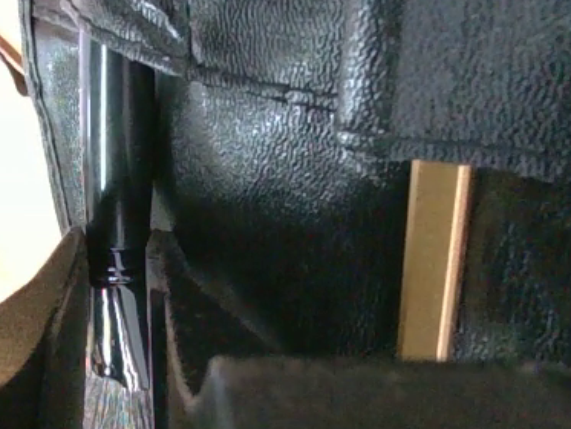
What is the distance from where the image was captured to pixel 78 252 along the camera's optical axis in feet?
0.39

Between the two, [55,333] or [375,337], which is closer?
[55,333]

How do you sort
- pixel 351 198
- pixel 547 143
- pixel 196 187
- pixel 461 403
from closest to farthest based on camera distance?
pixel 461 403 → pixel 547 143 → pixel 351 198 → pixel 196 187

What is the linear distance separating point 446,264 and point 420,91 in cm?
2.4

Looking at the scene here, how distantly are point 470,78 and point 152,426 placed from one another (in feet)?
0.34

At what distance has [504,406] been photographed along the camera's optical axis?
36 mm

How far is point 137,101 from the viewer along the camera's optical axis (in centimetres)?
12.0

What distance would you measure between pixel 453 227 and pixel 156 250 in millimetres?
56

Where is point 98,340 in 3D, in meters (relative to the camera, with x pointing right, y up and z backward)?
(-0.040, -0.027, -0.138)

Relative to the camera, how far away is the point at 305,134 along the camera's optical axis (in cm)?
9.8

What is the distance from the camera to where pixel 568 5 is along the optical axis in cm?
6.8

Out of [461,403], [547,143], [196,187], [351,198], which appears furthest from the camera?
[196,187]

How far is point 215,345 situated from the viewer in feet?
0.27

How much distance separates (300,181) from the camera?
10.3 cm

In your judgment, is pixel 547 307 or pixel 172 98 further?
pixel 172 98

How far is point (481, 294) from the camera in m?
0.09

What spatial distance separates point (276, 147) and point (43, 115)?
7.8cm

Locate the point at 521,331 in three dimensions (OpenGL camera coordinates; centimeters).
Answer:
(2.9, -1.4, -9.2)

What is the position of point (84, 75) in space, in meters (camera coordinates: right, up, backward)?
(-0.038, 0.026, -0.120)

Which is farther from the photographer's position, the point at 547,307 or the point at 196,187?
the point at 196,187

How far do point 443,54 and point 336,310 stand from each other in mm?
48

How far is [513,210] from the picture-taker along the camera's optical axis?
8.5 centimetres
